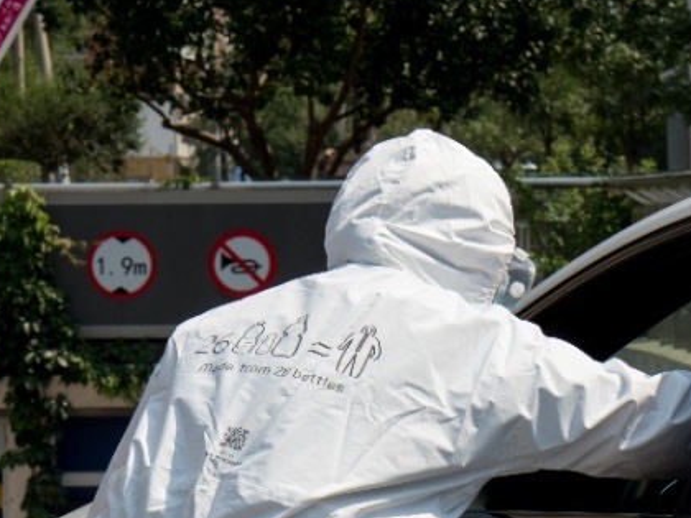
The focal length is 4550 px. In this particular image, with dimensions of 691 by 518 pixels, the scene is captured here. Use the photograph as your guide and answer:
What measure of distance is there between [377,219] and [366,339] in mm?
372

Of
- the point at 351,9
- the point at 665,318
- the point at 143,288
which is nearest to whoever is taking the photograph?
the point at 665,318

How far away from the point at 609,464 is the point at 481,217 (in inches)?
23.0

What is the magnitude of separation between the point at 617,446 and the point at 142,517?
0.73 meters

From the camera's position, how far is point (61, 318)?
1179 inches

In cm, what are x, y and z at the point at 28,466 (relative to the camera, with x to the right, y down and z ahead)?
(-208, 136, 2995)

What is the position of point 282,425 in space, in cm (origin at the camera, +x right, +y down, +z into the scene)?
(-9, 24, 645)

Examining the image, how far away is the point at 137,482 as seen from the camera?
263 inches

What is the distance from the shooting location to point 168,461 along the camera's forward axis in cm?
666

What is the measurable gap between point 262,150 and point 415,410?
53.9m

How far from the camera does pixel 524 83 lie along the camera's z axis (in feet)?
195

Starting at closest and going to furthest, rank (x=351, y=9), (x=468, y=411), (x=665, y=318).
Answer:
(x=468, y=411) < (x=665, y=318) < (x=351, y=9)

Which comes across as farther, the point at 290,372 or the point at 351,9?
the point at 351,9

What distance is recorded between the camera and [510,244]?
692 centimetres

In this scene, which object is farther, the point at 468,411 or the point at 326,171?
the point at 326,171

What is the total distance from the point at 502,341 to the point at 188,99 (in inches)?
2167

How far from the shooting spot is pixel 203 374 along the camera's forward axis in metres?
6.80

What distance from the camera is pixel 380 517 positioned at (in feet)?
20.9

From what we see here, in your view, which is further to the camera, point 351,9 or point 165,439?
point 351,9

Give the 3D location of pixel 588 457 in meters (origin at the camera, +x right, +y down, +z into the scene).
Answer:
(0.34, 0.28, 6.40)

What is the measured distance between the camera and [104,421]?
30577 millimetres

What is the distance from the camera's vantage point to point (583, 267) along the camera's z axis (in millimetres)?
7446

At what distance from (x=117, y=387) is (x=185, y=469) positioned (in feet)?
76.6
